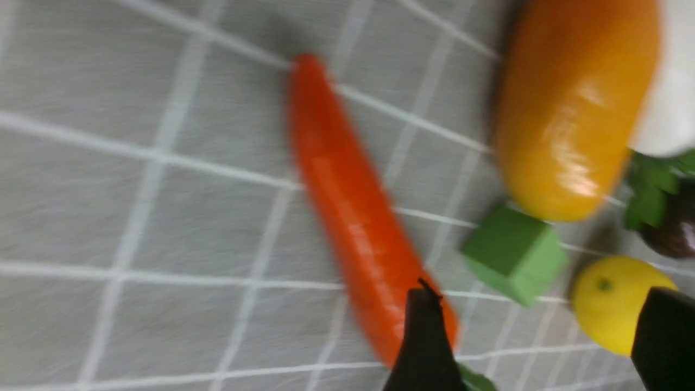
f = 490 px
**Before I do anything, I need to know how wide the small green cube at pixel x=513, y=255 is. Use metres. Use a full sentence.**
In reality, the small green cube at pixel x=513, y=255 is 0.045 m wide.

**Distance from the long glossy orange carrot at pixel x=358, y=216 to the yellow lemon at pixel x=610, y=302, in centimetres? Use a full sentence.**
The direct distance between the yellow lemon at pixel x=610, y=302 and the long glossy orange carrot at pixel x=358, y=216 works out to 22.3 cm.

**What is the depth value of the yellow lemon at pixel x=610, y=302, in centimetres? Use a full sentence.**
The z-distance from the camera to the yellow lemon at pixel x=610, y=302 is 31.4 cm.

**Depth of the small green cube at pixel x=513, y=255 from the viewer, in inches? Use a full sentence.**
The distance from the camera to the small green cube at pixel x=513, y=255 is 9.3 in.

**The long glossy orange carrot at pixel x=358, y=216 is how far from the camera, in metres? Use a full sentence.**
In this image, the depth of the long glossy orange carrot at pixel x=358, y=216 is roughly 0.173 m.

